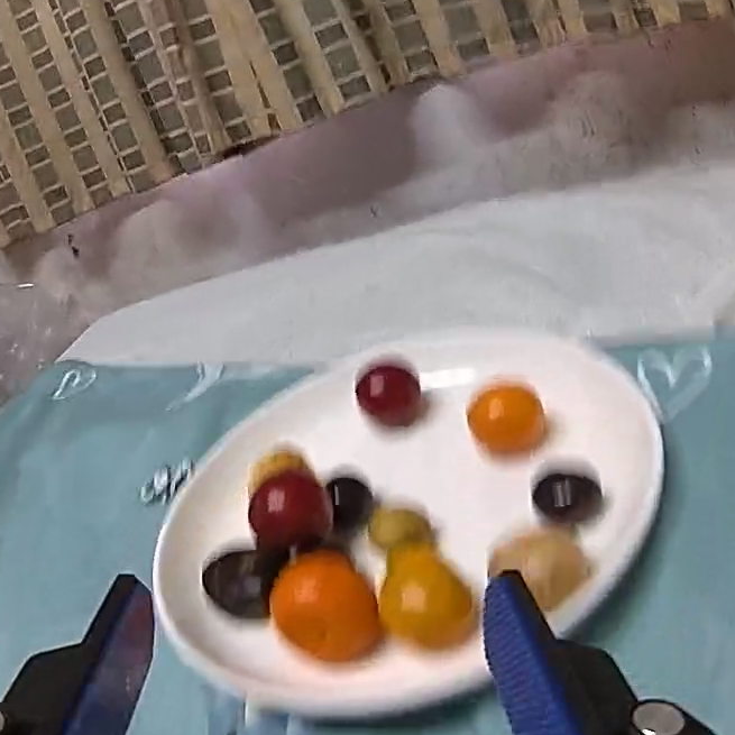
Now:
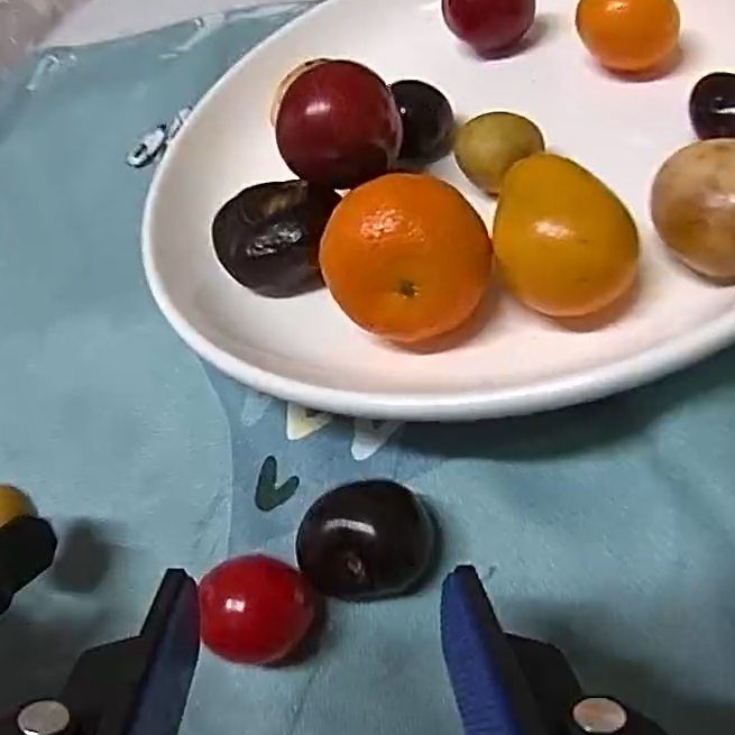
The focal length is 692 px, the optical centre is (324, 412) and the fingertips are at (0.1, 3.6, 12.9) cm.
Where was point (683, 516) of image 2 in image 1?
out of view
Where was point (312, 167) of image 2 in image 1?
[269, 545]
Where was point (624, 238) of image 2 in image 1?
[460, 604]
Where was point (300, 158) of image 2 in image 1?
[262, 537]
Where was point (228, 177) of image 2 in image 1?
[215, 531]
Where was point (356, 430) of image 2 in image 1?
[289, 718]
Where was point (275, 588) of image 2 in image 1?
out of view
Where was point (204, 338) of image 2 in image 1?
[192, 649]
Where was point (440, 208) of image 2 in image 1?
[342, 584]
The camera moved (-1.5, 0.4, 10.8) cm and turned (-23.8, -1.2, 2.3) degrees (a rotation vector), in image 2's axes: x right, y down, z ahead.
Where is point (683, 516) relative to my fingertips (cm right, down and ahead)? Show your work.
In image 1: out of view, so can't triangulate
Depth ~ 13.9 cm
Right of the camera ~ 8.1 cm
Down from the camera ~ 2.3 cm
From the fingertips = (right, down, depth) - fingertips = (8.1, 2.3, 13.9) - (0.1, 3.6, 12.9) = (8.0, -1.3, 1.0) cm
Between the fingers? no
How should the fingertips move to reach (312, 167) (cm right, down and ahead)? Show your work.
In image 1: (269, 545)
Lens distortion: too large to triangulate
Depth ~ 20.6 cm
Right of the camera ~ -0.4 cm
Down from the camera ~ -7.6 cm
From the fingertips = (right, down, depth) - fingertips = (-0.4, -7.6, 20.6) - (0.1, 3.6, 12.9) = (-0.5, -11.2, 7.7) cm
Between the fingers? no
